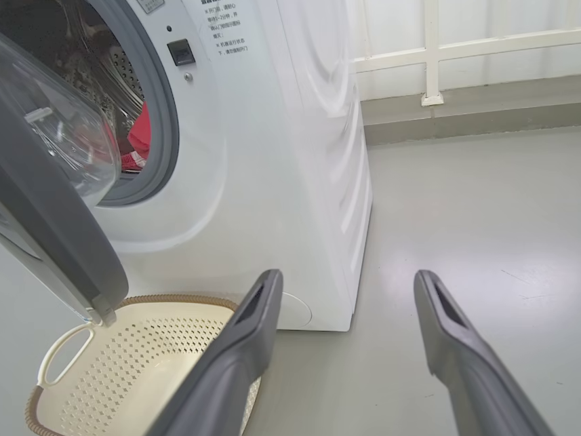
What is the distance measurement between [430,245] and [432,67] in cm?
62.6

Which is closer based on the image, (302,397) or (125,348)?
(302,397)

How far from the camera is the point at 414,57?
981 mm

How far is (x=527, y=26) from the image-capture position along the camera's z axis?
0.91 m

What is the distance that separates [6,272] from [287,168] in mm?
1167

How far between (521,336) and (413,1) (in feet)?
3.14

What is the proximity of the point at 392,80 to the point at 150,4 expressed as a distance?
965mm

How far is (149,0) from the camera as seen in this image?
32.0cm

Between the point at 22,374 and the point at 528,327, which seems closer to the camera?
the point at 528,327

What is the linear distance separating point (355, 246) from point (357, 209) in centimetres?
7.6

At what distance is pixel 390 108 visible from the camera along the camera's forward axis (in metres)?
1.11

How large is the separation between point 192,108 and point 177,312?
0.35 metres

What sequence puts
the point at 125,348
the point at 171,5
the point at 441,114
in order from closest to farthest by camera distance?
the point at 171,5
the point at 125,348
the point at 441,114

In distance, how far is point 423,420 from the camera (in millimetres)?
418

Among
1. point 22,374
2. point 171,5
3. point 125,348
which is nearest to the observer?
point 171,5

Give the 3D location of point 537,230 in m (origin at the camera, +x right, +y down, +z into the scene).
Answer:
(0.508, 0.027, 0.616)

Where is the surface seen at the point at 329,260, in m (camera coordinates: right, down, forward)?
(0.054, 0.059, 0.450)

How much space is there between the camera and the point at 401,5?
37.83 inches

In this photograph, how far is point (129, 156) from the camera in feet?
1.82

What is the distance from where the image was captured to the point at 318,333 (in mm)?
584

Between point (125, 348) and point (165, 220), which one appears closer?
point (165, 220)

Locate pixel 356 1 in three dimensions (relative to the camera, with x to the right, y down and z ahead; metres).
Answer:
(0.198, -0.652, 0.985)

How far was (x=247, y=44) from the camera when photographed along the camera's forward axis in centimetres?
30.1
